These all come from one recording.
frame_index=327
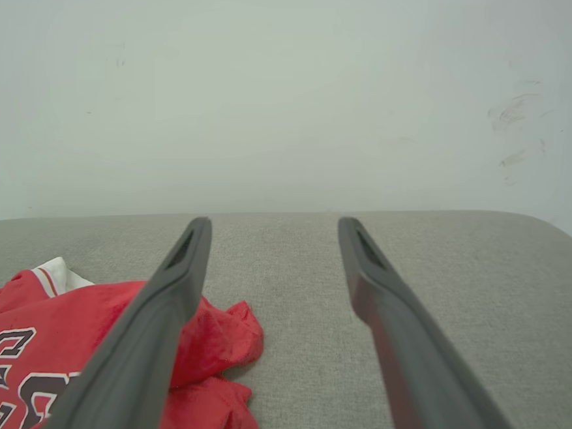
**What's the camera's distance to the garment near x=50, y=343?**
Maybe 0.221 meters.

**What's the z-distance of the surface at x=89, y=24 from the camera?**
0.570 meters or so.

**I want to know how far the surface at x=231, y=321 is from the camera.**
That's 0.264 meters.

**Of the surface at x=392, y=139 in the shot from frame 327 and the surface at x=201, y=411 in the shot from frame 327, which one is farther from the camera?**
The surface at x=392, y=139 in the shot from frame 327 sits farther back.

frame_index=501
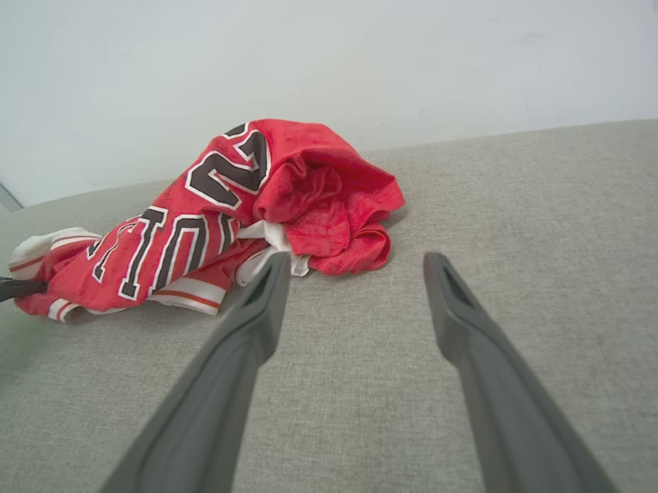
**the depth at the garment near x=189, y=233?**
Roughly 0.210 meters.

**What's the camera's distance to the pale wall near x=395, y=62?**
0.506 meters, roughly.

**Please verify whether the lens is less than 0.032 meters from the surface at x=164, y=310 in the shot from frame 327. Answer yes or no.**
No

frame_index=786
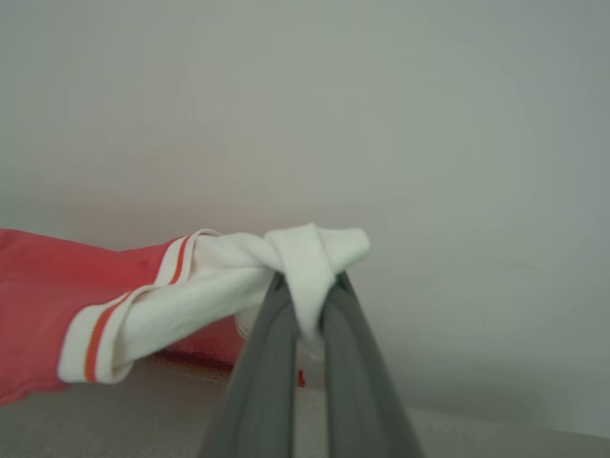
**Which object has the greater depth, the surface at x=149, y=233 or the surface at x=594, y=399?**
The surface at x=594, y=399 is deeper.

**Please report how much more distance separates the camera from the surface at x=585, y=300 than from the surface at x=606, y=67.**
Around 0.119 meters, I think.

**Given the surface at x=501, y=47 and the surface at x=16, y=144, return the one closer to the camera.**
That would be the surface at x=501, y=47.

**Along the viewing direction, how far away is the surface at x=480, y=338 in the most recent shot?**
I'd say 0.381 meters.

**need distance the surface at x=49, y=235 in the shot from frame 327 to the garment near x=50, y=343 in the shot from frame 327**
My estimate is 0.354 meters.

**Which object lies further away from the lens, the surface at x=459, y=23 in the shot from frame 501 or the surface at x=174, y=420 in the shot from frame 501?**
The surface at x=459, y=23 in the shot from frame 501 lies farther out.

